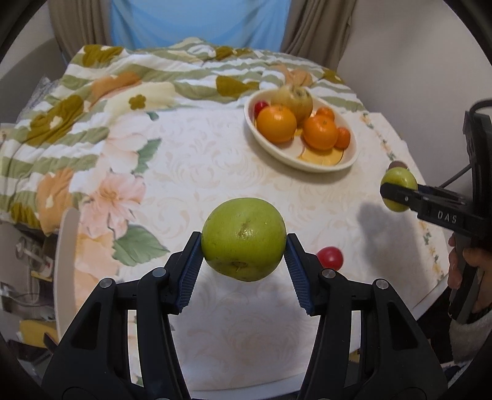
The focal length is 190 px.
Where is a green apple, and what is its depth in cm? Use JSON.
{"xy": [243, 234], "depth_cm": 9.6}
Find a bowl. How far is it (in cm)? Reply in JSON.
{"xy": [298, 147], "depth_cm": 28.3}
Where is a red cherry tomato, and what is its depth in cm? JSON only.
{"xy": [330, 257], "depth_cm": 17.9}
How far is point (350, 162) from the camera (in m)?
0.243
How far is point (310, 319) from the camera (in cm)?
16.1
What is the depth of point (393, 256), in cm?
20.9
